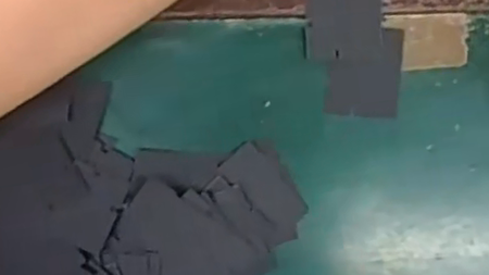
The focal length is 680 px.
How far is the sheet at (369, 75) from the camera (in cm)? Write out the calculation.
Edges: (382, 28), (382, 118)
Actual size: about 4.1 cm
Apparent size = 118 - 28 = 90 px
Depth = focal length * actual size / apparent size = 680 * 4.1 / 90 = 31.0 cm
